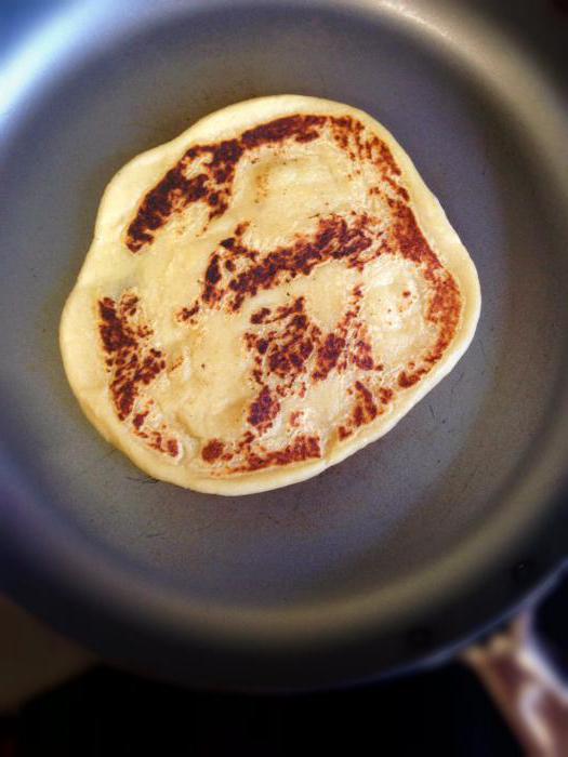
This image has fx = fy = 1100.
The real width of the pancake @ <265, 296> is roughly sixteen centimetres.
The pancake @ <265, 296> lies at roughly forty-four centimetres from the camera.
